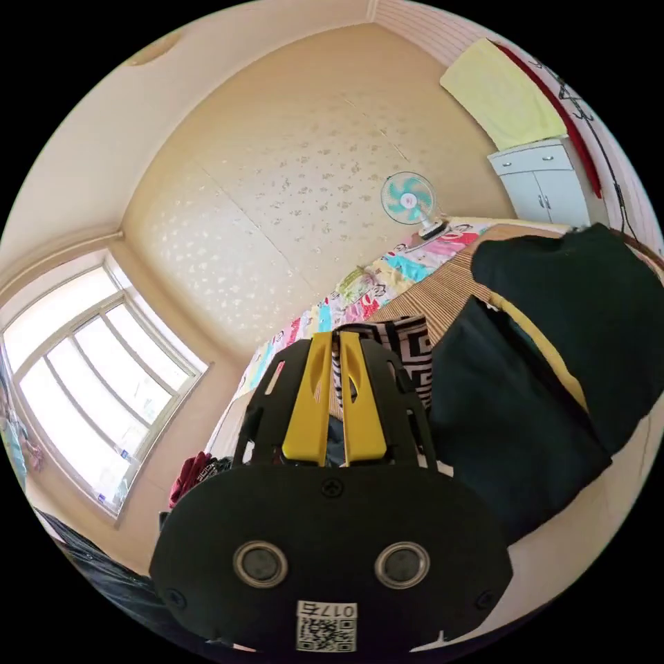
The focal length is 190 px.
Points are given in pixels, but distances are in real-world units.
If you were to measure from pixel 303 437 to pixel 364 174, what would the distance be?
1.723m

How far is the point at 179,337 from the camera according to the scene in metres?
1.657

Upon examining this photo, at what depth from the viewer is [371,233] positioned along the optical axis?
1403 millimetres

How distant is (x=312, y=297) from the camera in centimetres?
169.9

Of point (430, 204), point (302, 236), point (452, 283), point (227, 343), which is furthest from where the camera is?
point (227, 343)

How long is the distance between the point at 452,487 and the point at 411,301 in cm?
79.6

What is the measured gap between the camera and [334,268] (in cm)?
156.2

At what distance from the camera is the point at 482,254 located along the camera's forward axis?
0.798 ft

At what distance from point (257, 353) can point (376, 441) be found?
1952mm

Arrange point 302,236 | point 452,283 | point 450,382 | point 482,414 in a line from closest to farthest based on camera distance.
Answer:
1. point 482,414
2. point 450,382
3. point 452,283
4. point 302,236

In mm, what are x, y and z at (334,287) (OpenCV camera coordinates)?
(12, -454, 1647)

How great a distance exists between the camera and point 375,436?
0.210ft

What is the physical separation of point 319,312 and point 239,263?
2.844ft

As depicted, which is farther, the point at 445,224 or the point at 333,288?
the point at 333,288

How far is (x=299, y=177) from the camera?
119.0 centimetres

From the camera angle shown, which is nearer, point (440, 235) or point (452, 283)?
point (452, 283)

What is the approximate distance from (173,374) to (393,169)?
2.775 meters

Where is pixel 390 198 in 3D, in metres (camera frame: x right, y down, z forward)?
(0.378, -0.931, 1.051)

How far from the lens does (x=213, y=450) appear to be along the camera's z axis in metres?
0.943

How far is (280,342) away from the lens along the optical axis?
1.615 meters

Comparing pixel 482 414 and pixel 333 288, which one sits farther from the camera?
pixel 333 288

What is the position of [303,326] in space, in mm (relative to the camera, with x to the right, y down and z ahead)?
(-228, -108, 1510)

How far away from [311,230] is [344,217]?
0.930ft
